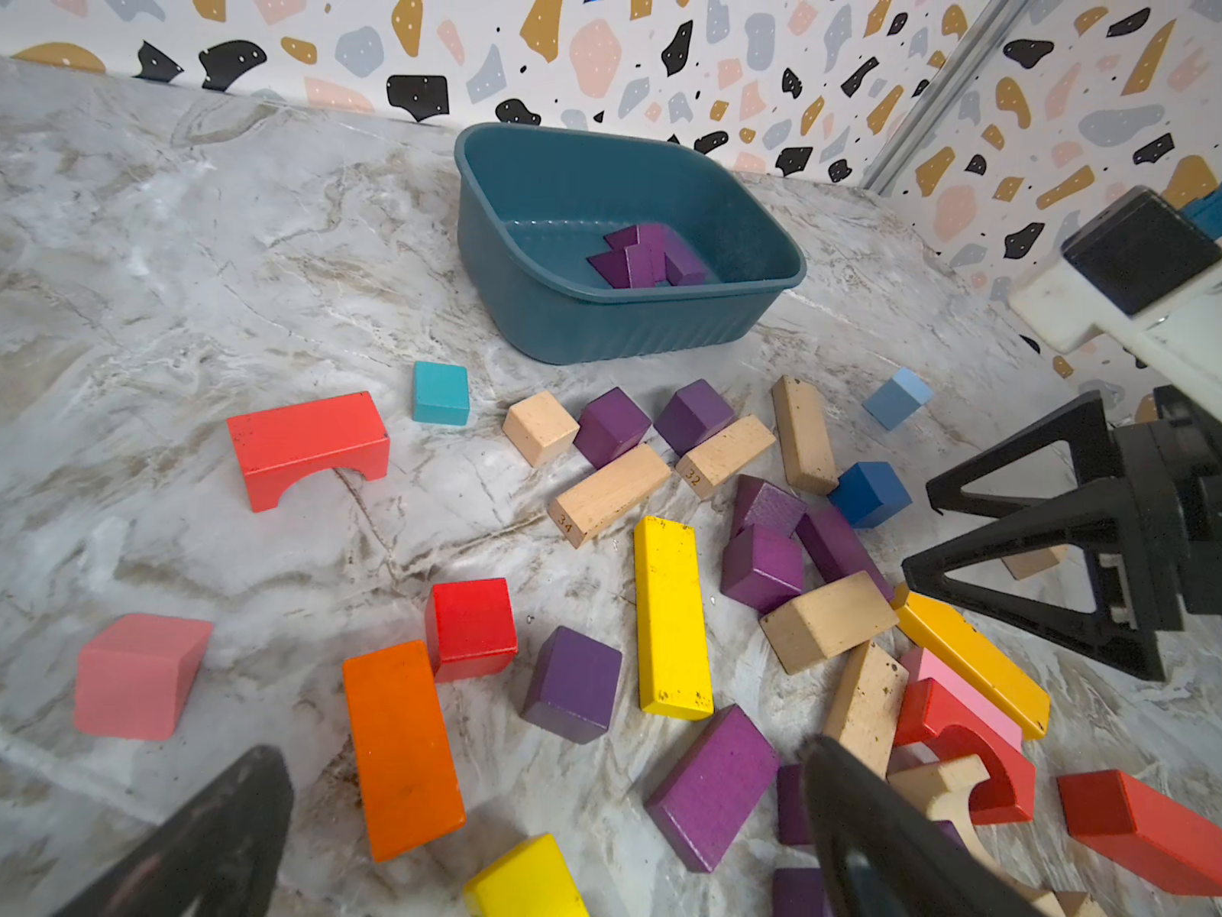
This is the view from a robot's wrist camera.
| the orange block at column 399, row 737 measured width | 2.9 centimetres. |
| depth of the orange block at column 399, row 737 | 17.0 centimetres. |
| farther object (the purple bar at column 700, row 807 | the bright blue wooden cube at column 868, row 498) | The bright blue wooden cube. |
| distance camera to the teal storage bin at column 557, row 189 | 39.4 centimetres. |
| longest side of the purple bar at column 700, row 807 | 5.7 centimetres. |
